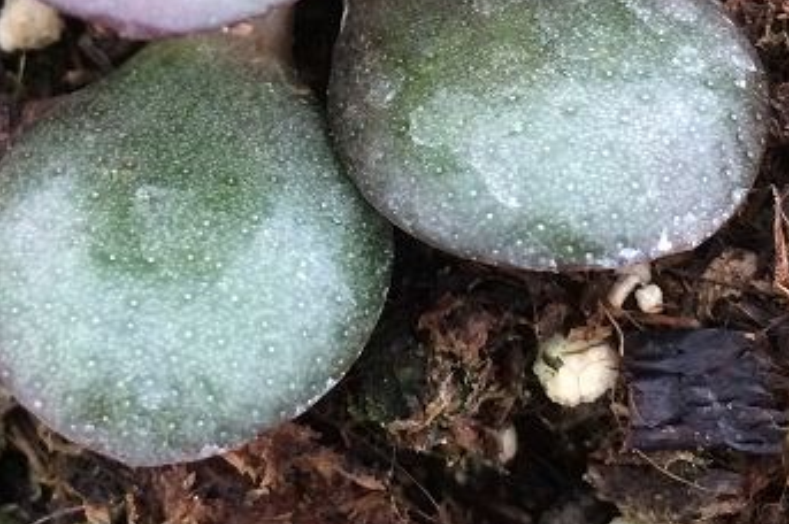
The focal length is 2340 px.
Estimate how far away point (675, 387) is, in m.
0.159
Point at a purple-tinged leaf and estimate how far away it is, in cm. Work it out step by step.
Pixel: (173, 258)
Edge pixels: (40, 414), (311, 106)
Size in the image = √((311 − 40)² + (414 − 106)²) = 410 px
Physical size ≈ 2.7 cm
Distance from the camera = focal length × physical size ÷ size in the image = 2340 × 2.7 ÷ 410 = 15.4 cm
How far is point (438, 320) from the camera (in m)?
0.163
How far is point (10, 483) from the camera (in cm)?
17.9
